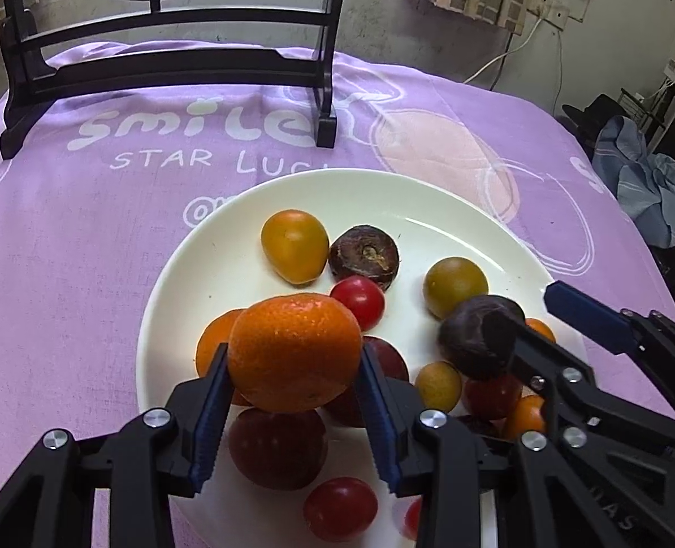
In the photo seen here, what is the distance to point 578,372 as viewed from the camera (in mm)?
93

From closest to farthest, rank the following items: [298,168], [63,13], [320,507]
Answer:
[320,507] → [298,168] → [63,13]

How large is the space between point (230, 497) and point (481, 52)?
3.875ft

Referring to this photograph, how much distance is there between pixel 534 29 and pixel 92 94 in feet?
3.899

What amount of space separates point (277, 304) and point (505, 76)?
3.898 feet

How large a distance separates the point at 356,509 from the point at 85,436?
135 mm

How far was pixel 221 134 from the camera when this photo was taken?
27.6cm

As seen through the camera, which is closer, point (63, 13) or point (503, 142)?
point (503, 142)

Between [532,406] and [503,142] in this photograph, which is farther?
[503,142]

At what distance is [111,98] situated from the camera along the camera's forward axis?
0.954ft

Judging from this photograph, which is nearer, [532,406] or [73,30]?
[532,406]

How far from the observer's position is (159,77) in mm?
283

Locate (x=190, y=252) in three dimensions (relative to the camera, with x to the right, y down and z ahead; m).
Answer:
(-0.076, -0.011, 0.169)

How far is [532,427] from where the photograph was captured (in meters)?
0.146

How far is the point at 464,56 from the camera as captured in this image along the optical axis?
0.871 m

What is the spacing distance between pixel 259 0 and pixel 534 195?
0.835 m

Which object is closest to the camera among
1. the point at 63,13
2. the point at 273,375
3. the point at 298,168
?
the point at 273,375

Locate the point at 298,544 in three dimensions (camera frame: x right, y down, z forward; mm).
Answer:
(-12, 115, 115)

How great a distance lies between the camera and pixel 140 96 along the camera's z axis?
0.297 meters

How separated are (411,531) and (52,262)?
260 mm

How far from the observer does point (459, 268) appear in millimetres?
192

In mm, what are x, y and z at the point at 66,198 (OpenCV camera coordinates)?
(-206, -58, 203)

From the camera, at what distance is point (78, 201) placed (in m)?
0.204
